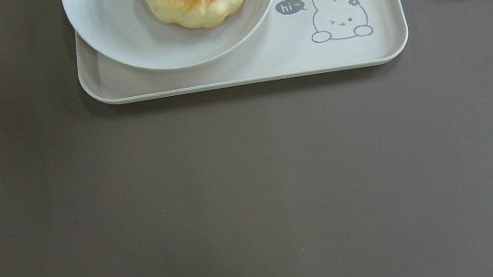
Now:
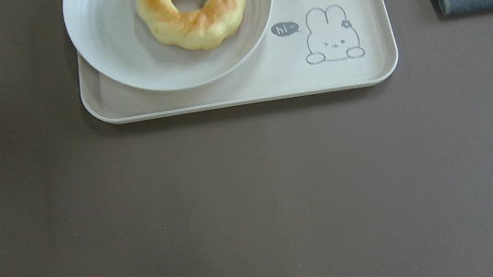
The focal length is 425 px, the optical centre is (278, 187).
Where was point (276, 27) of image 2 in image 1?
[281, 5]
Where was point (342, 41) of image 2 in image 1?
[349, 19]
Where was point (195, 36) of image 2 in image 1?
[196, 13]
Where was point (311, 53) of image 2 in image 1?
[317, 31]
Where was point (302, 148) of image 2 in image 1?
[307, 130]
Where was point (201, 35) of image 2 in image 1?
[202, 12]
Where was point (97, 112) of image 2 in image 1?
[95, 93]
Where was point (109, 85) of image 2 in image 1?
[107, 65]
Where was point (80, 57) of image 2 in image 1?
[77, 36]
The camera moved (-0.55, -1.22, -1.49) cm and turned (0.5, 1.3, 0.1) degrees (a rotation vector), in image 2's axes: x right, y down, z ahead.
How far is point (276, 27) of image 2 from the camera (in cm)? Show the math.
Match in image 1: (281, 5)
Lens distortion: small
Corrected for the turn = (281, 5) rotated by (-0.5, -1.3, -0.1) degrees = (271, 9)
Parallax in y = 9 - 27 = -18 px
Pixels from centre = 9 - 187 = -178 px
Depth = (focal length * move down - pixels from centre * move ahead) / parallax = (425 * (-1.22) - (-178) * (-1.49)) / (-18) = (-518.5 - 265.22) / (-18) = -783.72 / (-18) = 43.5 cm
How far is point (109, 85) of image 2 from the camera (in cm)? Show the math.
Match in image 1: (107, 65)
Lens distortion: small
Corrected for the turn = (107, 65) rotated by (-0.5, -1.3, -0.1) degrees = (96, 68)
Parallax in y = 68 - 85 = -17 px
Pixels from centre = 68 - 187 = -119 px
Depth = (focal length * move down - pixels from centre * move ahead) / parallax = (425 * (-1.22) - (-119) * (-1.49)) / (-17) = (-518.5 - 177.31) / (-17) = -695.81 / (-17) = 40.9 cm
